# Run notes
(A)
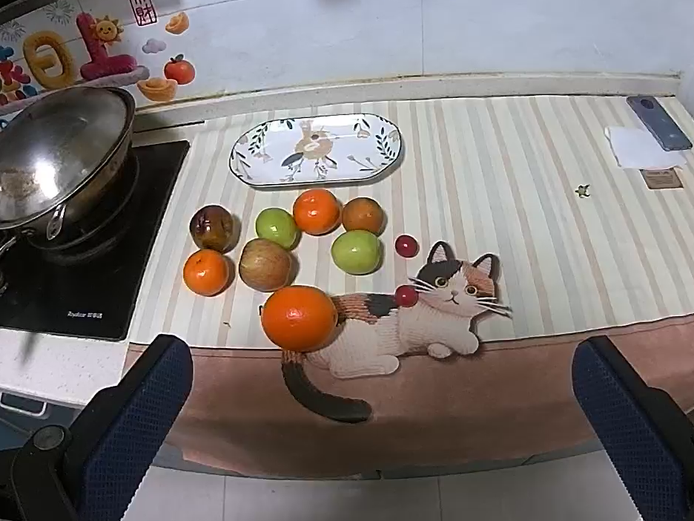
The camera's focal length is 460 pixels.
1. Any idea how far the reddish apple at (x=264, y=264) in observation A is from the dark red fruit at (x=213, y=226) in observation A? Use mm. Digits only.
103
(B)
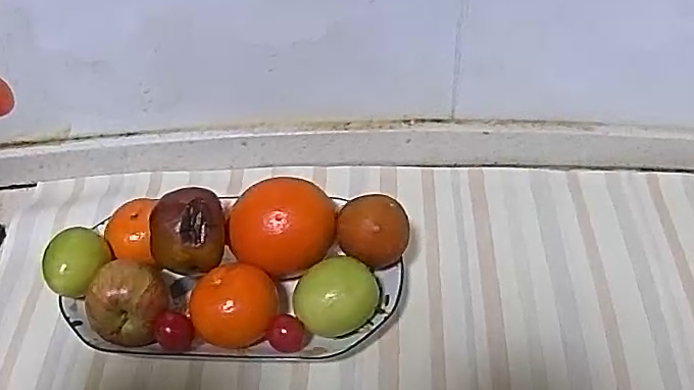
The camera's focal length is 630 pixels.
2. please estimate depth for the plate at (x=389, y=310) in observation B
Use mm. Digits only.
450
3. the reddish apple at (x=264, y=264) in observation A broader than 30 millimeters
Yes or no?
Yes.
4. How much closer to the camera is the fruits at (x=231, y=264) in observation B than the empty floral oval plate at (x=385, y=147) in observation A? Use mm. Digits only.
257
